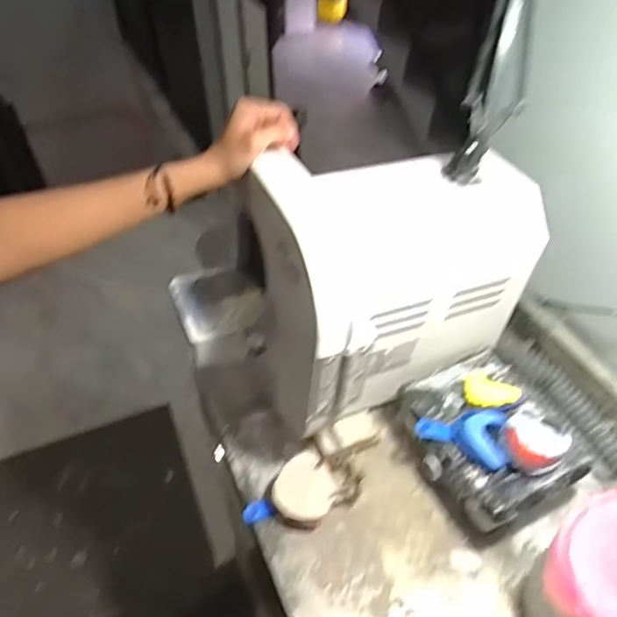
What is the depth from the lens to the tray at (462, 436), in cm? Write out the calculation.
Opposite edges: (414, 426), (503, 426)
Physical span parallel to the image plane ≈ 11.3 cm
Span in the image = 503 − 414 = 89 px
Focal length ≈ 530 px
Depth = focal length × physical span ÷ span in the image = 530 × 11.3 ÷ 89 = 67.3 cm
